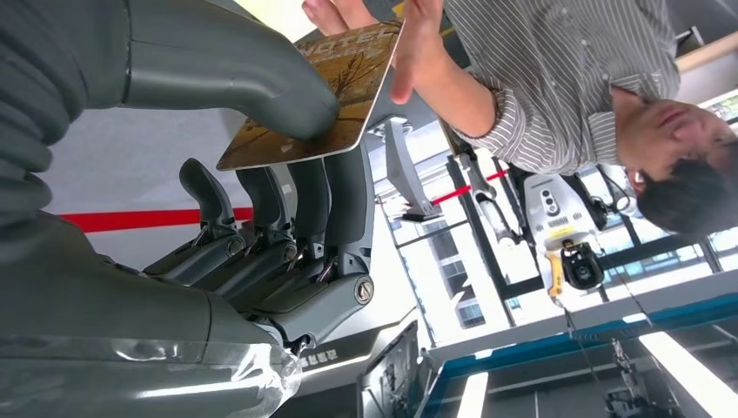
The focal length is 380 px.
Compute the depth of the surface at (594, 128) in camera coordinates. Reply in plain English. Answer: Roughly 632 millimeters from the viewpoint.
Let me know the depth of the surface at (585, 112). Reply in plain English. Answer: 630 millimeters or so.
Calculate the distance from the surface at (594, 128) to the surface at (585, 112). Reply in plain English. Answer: They're about 32 millimeters apart.
